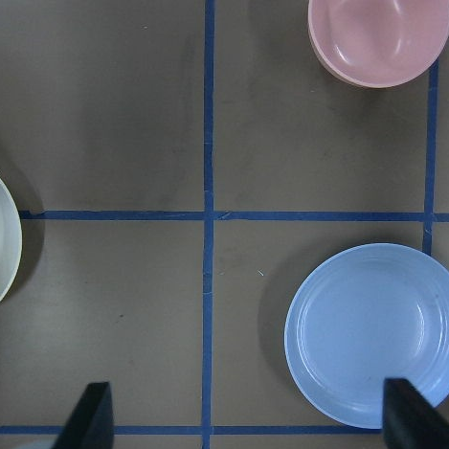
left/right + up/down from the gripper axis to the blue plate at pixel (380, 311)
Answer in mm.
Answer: It's 171 mm to the right and 68 mm down in the gripper's frame.
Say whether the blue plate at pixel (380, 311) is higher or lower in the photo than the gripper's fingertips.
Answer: The blue plate at pixel (380, 311) is higher in the photo.
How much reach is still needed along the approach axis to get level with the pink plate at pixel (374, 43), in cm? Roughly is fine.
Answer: Something like 33 cm.
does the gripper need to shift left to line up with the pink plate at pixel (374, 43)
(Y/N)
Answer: N.
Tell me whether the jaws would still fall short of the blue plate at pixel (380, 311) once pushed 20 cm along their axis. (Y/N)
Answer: Y.
